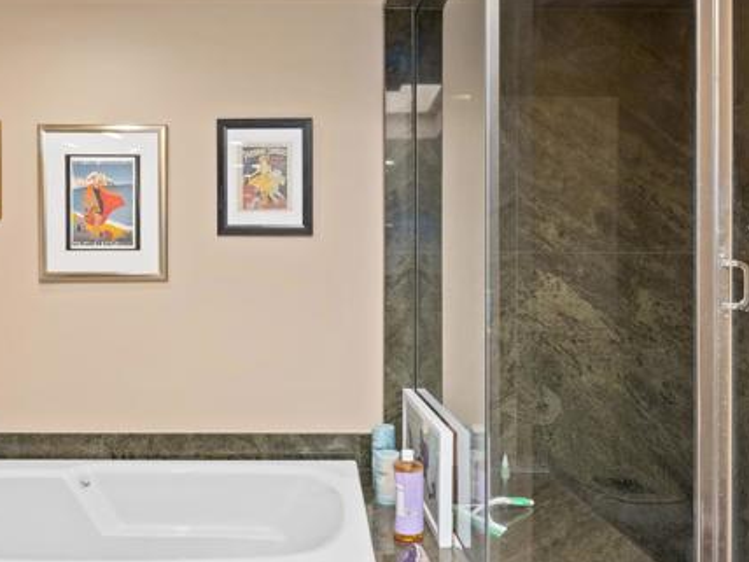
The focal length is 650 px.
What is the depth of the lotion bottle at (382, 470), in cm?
198.0
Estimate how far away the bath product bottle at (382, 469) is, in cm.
198.0
